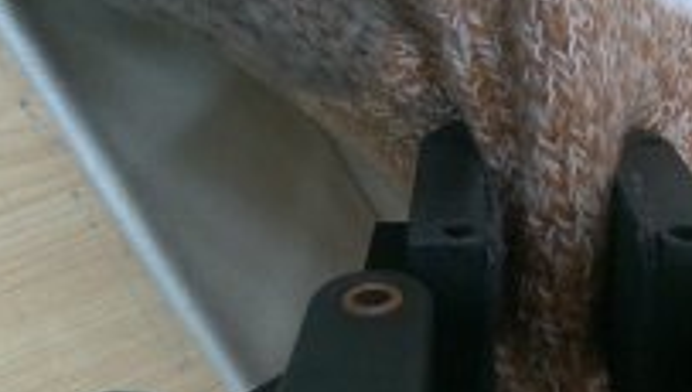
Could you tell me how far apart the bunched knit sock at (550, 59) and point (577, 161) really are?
0.012 m.
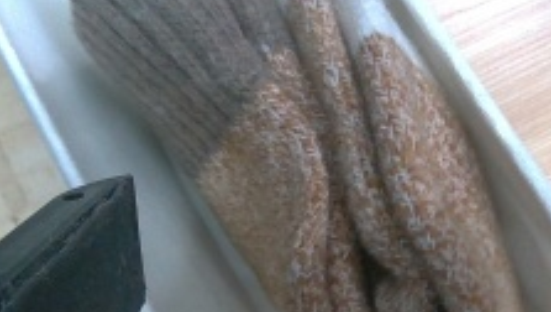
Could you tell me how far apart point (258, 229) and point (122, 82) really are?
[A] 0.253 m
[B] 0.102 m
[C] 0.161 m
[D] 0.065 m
[D]
